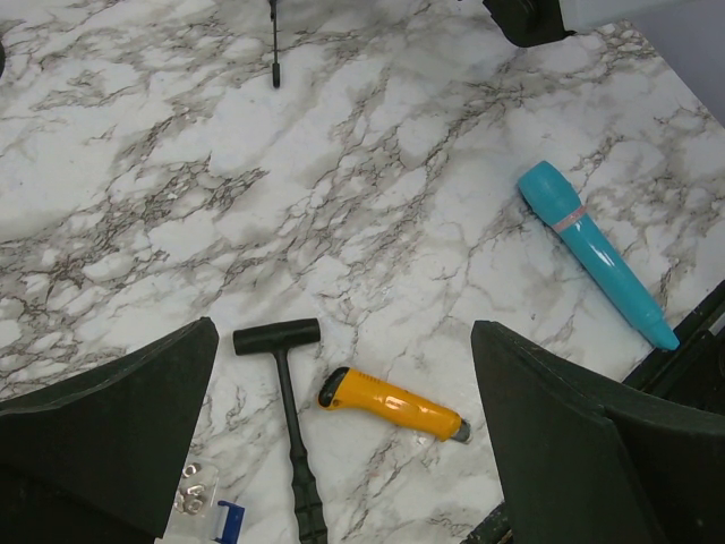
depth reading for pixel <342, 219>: 437 mm
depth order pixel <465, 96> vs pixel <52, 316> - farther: pixel <465, 96>
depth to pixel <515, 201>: 485 mm
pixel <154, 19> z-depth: 458 mm
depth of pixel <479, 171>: 486 mm
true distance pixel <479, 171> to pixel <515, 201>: 51 mm
